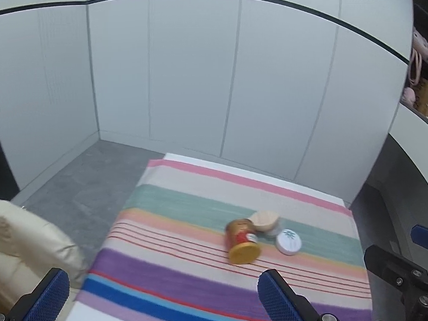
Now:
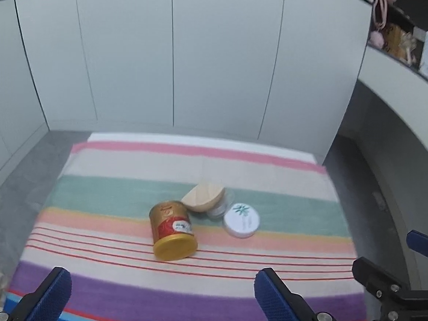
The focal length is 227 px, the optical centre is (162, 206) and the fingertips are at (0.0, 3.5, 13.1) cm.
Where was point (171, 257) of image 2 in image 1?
[239, 262]
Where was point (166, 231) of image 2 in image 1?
[242, 239]
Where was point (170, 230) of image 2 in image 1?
[245, 239]
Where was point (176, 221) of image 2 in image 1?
[249, 234]
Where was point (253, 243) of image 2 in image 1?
[295, 260]
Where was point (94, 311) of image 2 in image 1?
[177, 297]
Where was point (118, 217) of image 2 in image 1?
[197, 226]
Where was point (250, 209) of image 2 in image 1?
[295, 235]
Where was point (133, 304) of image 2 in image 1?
[210, 294]
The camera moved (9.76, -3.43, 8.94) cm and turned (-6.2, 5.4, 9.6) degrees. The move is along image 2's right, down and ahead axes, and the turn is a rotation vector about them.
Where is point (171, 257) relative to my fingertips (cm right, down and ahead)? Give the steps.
In image 1: (239, 262)
Lens distortion: too large to triangulate
Estimated depth ≈ 29.7 cm
Right of the camera ≈ 1.2 cm
Down from the camera ≈ 6.9 cm
From the fingertips = (right, down, depth) − fingertips = (1.2, 6.9, 29.7) − (0.0, 3.5, 13.1) = (1.2, 3.4, 16.6) cm
Between the fingers? no
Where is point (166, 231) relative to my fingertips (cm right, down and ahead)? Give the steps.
In image 1: (242, 239)
Lens distortion: too large to triangulate
Estimated depth ≈ 27.3 cm
Right of the camera = (x − centre x) × depth ÷ focal length = (166 − 162) × 27.3 ÷ 227 = 0.5 cm
Down from the camera = (y − centre y) × depth ÷ focal length = (231 − 206) × 27.3 ÷ 227 = 3.0 cm
From the fingertips = (right, down, depth) − fingertips = (0.5, 3.0, 27.3) − (0.0, 3.5, 13.1) = (0.5, -0.5, 14.2) cm
Between the fingers? no
